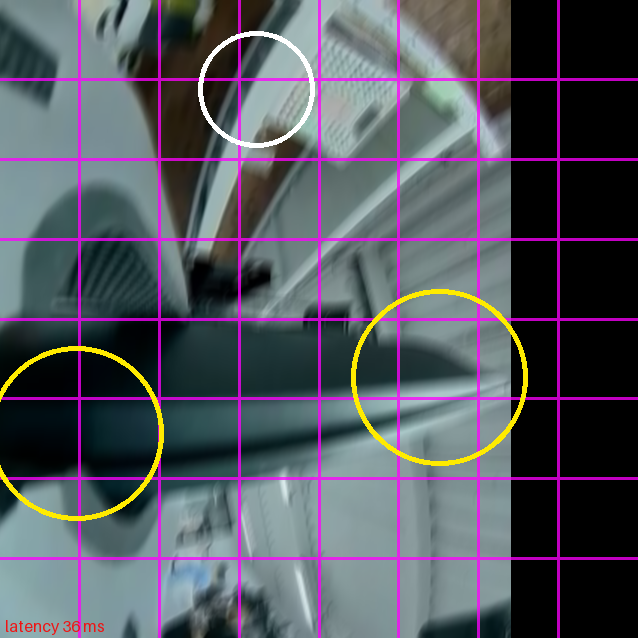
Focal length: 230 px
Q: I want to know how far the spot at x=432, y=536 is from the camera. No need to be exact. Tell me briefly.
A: The depth of the spot at x=432, y=536 is 0.80 m.
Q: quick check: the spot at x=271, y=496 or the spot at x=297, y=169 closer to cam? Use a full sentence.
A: Measured from the camera, the closer of the spot at x=271, y=496 and the spot at x=297, y=169 is the spot at x=297, y=169.
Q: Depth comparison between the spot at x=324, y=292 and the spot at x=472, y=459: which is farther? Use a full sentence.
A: Between the spot at x=324, y=292 and the spot at x=472, y=459, the object deeper in the scene is the spot at x=324, y=292.
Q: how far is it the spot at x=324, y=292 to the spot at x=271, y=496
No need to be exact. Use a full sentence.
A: The direct distance between the spot at x=324, y=292 and the spot at x=271, y=496 works out to 3.74 m.
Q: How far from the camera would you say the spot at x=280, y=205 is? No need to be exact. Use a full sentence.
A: The spot at x=280, y=205 lies at roughly 1.29 m from the camera.
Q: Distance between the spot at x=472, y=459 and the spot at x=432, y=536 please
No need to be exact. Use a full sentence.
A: The 3D distance between the spot at x=472, y=459 and the spot at x=432, y=536 comes to 0.73 m.
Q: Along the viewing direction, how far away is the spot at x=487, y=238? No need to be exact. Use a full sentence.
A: The distance from the camera to the spot at x=487, y=238 is 0.92 m.
